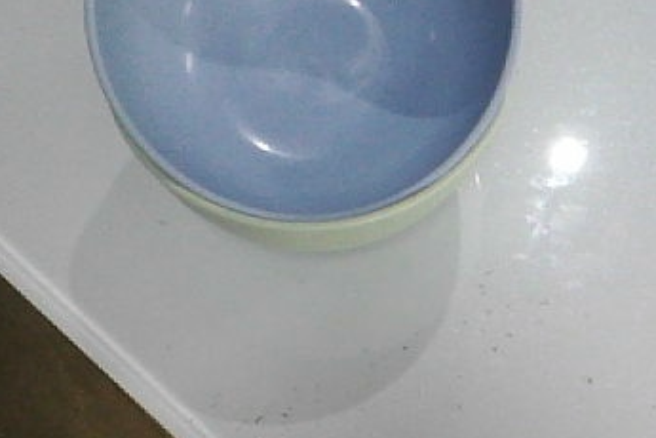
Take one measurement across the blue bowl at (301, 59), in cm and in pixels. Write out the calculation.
Physical size ≈ 12.9 cm
Edge pixels: (94, 64), (506, 64)
Size in the image = 506 - 94 = 412 px
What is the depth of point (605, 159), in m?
0.364
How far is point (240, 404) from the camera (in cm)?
32.8
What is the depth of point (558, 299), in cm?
34.3
